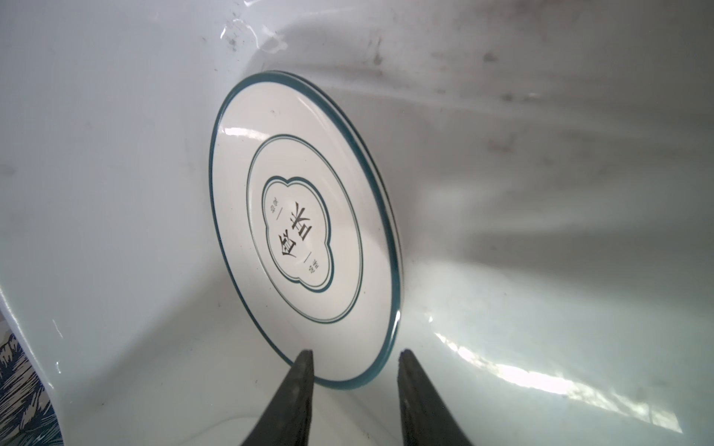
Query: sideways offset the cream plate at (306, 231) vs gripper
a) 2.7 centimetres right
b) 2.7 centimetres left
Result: b
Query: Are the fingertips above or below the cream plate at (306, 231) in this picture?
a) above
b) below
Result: b
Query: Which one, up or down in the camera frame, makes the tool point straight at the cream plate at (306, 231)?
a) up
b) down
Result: a
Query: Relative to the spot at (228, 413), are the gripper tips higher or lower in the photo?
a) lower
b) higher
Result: b
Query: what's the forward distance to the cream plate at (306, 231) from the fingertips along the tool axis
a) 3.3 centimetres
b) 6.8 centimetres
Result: b
